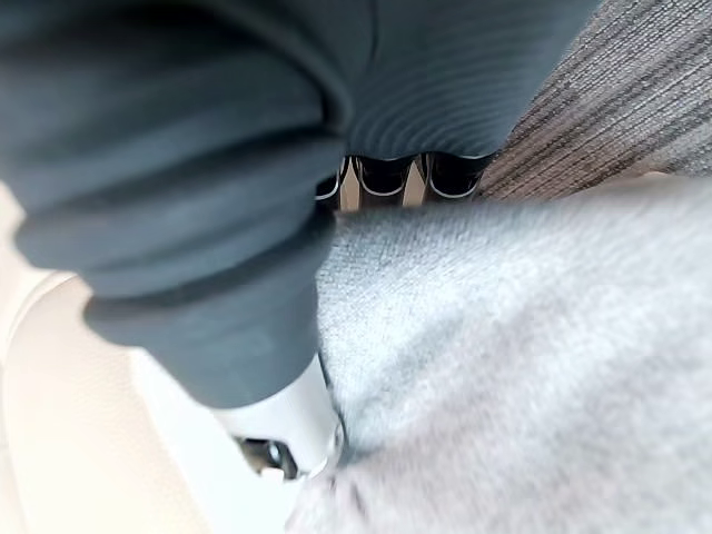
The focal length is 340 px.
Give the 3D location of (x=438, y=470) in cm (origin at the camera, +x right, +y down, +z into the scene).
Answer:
(2.1, 4.4, 7.9)

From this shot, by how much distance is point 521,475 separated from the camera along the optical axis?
0.239ft

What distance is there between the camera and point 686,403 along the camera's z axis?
67 millimetres

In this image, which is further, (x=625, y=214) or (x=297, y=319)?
(x=625, y=214)

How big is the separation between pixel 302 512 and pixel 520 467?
0.054 m

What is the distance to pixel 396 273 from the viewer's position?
8.3 centimetres

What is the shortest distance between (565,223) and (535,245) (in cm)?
1.1

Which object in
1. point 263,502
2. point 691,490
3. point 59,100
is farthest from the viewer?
point 263,502

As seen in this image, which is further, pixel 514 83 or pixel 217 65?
pixel 514 83

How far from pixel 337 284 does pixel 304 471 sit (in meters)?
0.045

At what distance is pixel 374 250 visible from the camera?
83mm

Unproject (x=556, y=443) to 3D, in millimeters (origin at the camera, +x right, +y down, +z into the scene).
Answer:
(45, 35, 74)

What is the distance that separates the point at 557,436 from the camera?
0.243ft

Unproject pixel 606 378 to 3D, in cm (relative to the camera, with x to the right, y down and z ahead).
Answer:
(5.8, 2.2, 7.6)

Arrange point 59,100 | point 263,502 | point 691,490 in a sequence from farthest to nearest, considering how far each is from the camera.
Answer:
point 263,502 → point 691,490 → point 59,100

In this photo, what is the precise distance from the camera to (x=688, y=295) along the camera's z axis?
0.259 ft

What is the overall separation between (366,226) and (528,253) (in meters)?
0.043

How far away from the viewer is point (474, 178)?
0.121 meters

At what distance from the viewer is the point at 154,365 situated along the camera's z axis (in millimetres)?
82

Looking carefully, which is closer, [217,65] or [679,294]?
[217,65]

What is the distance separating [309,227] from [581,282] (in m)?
0.072

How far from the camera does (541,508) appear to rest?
2.69 inches

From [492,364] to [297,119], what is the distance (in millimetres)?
71
